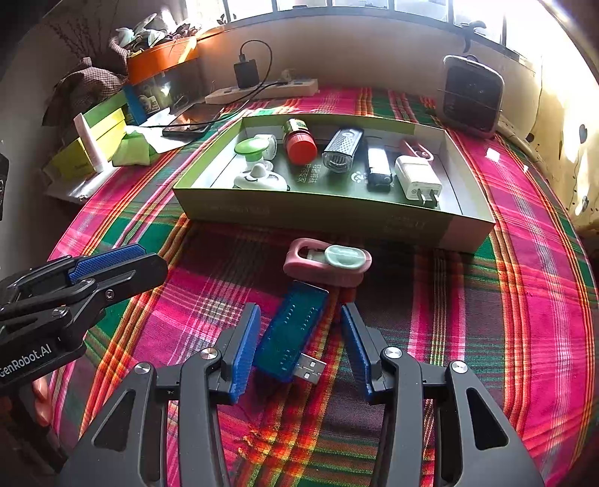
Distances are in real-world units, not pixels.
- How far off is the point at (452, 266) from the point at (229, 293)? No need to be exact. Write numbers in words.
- fifteen centimetres
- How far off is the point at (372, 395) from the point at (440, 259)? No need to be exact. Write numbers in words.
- twelve centimetres
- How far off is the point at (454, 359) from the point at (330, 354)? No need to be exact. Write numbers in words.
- eight centimetres
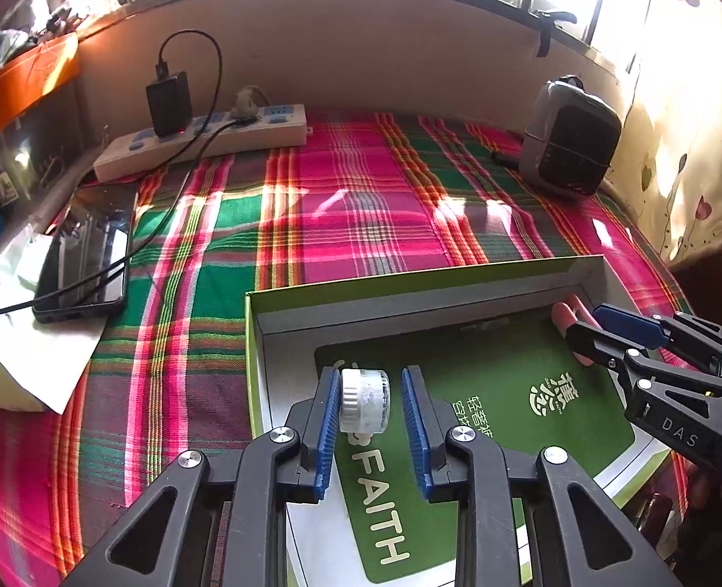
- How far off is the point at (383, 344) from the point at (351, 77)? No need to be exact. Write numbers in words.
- thirty-seven centimetres
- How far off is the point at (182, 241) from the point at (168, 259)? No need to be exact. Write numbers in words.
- two centimetres
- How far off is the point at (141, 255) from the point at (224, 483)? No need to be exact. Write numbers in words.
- nineteen centimetres
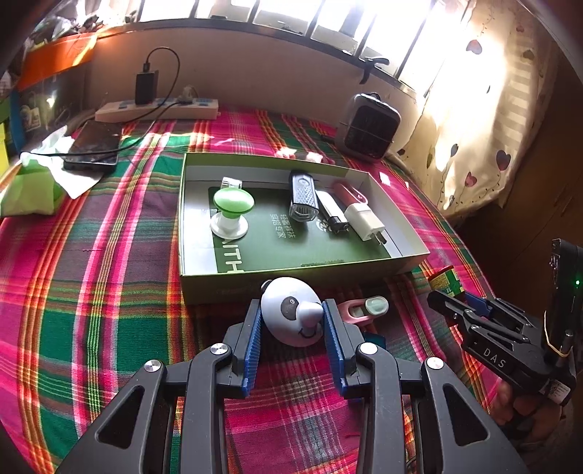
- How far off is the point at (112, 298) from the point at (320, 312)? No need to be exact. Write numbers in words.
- fourteen centimetres
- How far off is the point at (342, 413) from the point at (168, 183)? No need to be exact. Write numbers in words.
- twenty-six centimetres
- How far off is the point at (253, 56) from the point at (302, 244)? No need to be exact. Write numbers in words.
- forty-seven centimetres
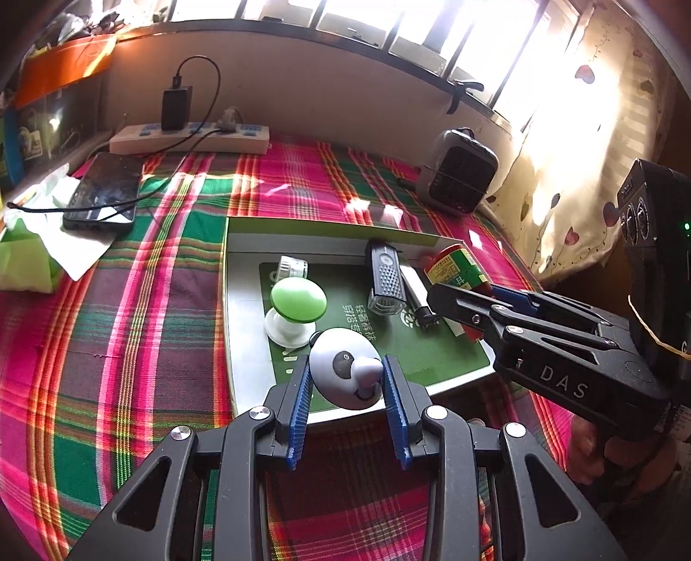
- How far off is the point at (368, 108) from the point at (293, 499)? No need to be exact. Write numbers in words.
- fifty-seven centimetres
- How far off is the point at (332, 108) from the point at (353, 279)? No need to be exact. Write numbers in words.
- thirty-eight centimetres
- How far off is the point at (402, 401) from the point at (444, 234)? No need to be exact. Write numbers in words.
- thirty-two centimetres
